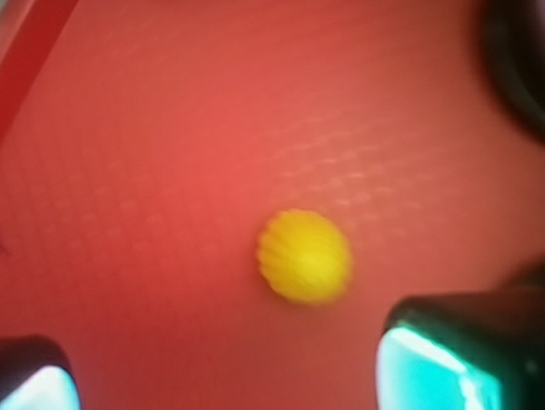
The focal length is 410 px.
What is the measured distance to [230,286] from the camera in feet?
0.51

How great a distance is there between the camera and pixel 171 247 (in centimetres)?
15.4

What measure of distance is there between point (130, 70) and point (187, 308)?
0.10 meters

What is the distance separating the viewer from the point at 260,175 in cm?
15.8

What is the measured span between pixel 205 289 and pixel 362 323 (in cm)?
6.1

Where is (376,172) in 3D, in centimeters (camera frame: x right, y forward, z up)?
(4.0, 16.1, 1.2)

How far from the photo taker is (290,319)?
15.5cm

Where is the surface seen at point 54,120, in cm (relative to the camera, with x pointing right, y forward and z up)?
(-8.5, 15.3, 3.3)

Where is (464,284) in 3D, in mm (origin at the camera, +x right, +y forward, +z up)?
(74, 160, -30)

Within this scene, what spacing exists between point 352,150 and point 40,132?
4.80 inches

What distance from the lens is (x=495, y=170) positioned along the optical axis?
16.4cm

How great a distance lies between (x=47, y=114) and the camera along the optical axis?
0.15 m

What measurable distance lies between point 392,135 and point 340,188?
0.03 m

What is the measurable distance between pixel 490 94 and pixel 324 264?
9.8 centimetres

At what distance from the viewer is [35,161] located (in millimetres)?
152

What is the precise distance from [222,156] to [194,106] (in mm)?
22

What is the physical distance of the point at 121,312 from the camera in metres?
0.15

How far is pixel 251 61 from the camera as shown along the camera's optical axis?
16.0 cm
